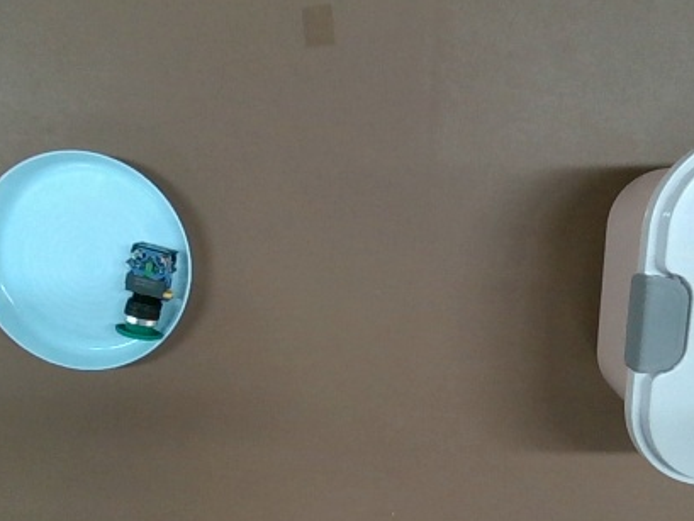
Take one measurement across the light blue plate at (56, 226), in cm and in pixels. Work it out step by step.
Real size ≈ 18.4 cm
Opposite edges: (80, 151), (80, 369)
Size in the image = 369 - 151 = 218 px
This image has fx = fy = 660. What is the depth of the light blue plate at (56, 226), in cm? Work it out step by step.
Distance = focal length * real size / size in the image = 660 * 18.4 / 218 = 55.7 cm
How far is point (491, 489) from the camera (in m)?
0.619
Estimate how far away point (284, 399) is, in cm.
59.9
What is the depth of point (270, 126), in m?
0.540
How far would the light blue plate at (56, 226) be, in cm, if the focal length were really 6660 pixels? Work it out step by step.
Distance = focal length * real size / size in the image = 6660 * 18.4 / 218 = 562.1 cm
